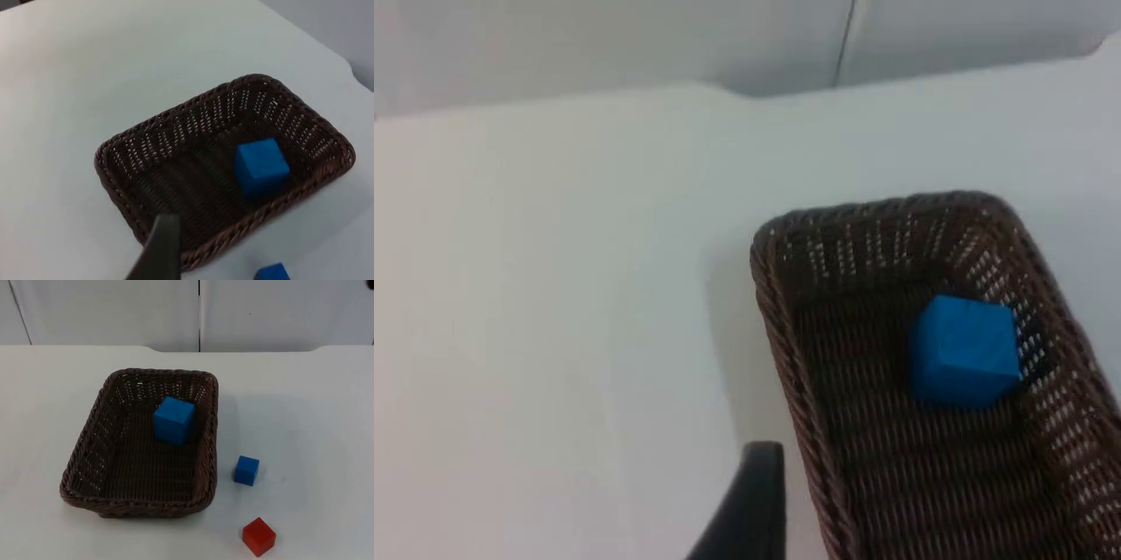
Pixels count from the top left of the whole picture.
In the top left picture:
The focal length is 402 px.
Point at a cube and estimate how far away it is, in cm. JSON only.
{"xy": [261, 165], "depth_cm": 48.9}
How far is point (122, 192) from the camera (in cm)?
46.2
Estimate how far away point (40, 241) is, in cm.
49.4
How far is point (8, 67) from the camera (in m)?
0.688
